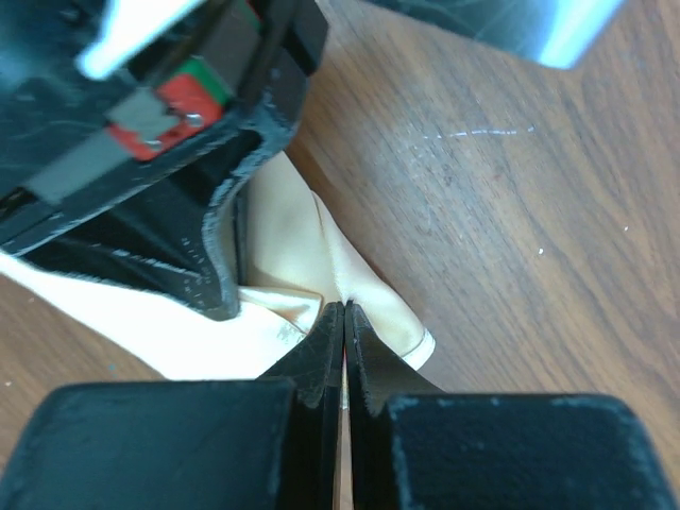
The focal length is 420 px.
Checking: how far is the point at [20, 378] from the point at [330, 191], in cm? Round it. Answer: Taking depth into account, the point at [20, 378] and the point at [330, 191] are 18 cm apart.
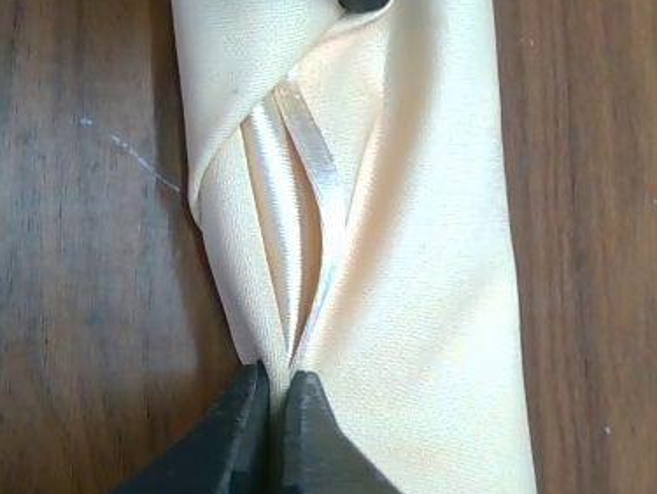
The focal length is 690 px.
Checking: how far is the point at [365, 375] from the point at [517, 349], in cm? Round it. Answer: Taking depth into account, the point at [365, 375] and the point at [517, 349] are 5 cm apart.
